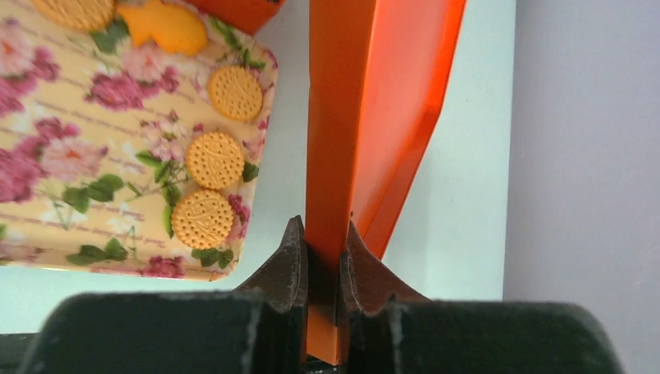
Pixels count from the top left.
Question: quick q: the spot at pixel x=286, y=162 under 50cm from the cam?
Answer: yes

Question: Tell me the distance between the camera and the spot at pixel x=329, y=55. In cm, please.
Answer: 7.8cm

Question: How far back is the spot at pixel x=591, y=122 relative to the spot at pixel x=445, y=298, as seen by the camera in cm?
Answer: 9.2cm

